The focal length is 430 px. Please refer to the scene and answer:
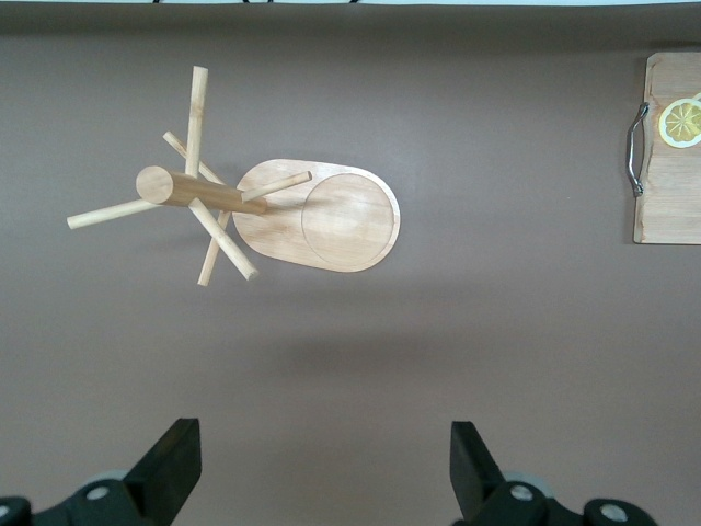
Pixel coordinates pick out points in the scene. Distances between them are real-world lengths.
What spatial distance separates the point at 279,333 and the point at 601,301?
1.415 feet

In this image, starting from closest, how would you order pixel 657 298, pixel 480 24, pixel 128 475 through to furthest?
pixel 128 475
pixel 480 24
pixel 657 298

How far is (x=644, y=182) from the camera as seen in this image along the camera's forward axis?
53.4 centimetres

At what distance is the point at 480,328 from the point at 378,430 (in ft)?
0.647

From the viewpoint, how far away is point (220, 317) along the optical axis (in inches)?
22.33

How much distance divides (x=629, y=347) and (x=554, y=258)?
162 millimetres

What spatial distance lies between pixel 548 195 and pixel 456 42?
22.6 cm

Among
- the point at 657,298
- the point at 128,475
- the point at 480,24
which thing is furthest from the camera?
the point at 657,298

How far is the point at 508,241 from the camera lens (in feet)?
1.815

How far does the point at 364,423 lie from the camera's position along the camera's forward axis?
58.2 cm

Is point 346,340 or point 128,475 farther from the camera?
point 346,340

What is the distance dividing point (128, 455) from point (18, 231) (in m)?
0.337

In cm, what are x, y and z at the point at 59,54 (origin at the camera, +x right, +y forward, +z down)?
(-37.1, 53.1, -26.9)

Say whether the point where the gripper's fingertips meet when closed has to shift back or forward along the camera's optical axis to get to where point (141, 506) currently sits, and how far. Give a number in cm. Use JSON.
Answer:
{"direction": "back", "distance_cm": 5.4}

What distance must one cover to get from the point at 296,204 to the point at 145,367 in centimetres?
30.4

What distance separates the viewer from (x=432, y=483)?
591 millimetres

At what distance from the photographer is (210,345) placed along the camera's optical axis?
0.572 m

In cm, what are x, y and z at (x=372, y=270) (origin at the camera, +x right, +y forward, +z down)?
(2.5, 55.9, 0.3)

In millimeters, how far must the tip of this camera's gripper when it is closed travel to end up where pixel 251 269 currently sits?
154

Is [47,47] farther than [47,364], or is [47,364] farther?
[47,364]

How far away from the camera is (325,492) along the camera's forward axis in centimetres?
59.4

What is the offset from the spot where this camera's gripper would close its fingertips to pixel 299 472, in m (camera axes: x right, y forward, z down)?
(-0.066, 0.426, 0.224)

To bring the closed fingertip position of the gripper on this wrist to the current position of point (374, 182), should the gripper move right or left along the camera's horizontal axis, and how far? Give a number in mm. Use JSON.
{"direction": "right", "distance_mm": 36}

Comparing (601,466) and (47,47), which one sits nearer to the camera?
(47,47)

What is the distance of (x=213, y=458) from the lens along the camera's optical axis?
589 mm

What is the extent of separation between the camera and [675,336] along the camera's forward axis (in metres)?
0.565

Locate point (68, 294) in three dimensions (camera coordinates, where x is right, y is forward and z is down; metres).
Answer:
(-0.383, 0.565, 0.035)
